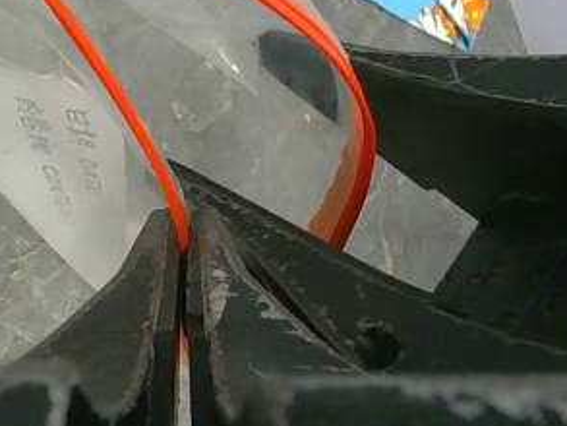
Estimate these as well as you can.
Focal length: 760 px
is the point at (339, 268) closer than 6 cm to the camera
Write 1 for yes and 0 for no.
0
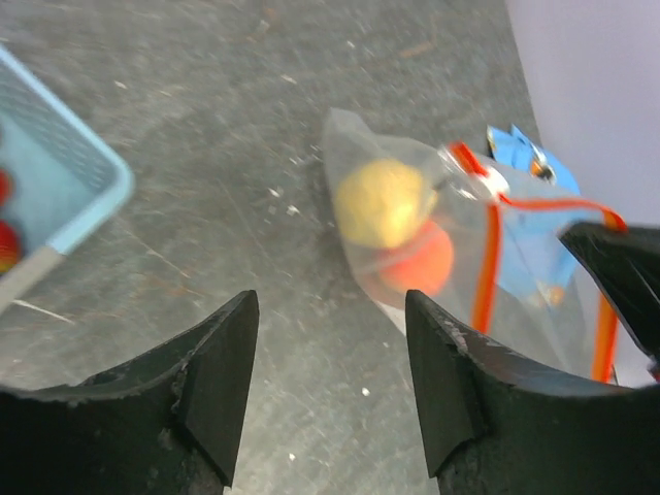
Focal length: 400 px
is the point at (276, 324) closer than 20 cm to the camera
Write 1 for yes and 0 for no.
0
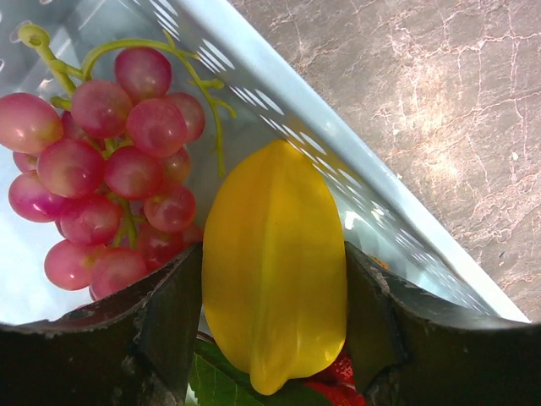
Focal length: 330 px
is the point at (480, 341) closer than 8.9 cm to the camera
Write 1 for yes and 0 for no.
1
